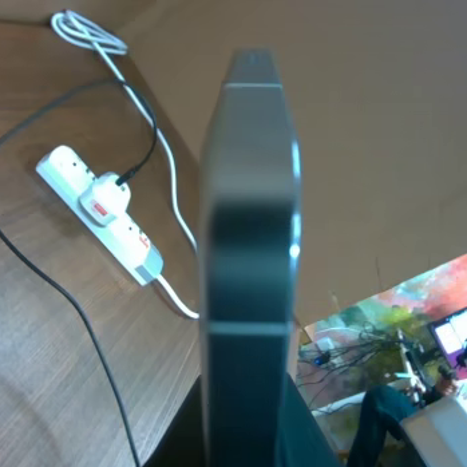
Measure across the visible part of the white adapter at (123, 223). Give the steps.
True size ≈ 20.0 cm
Edges: (55, 150), (162, 266)
Size in the image = √((162 - 55)² + (266 - 150)²) = 158 px
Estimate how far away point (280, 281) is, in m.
0.053
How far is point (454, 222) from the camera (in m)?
0.902
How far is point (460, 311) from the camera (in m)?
2.337
